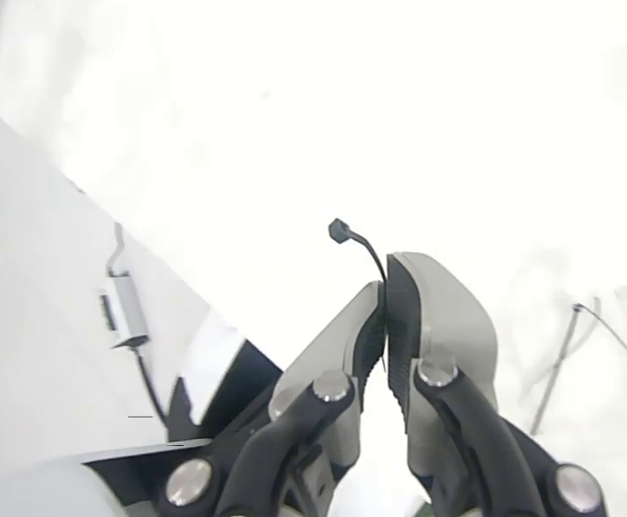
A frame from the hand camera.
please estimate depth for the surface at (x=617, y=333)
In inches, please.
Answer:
About 8.5 in
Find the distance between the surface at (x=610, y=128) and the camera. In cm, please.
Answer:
About 22.0 cm
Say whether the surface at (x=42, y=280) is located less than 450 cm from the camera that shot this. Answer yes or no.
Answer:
Yes
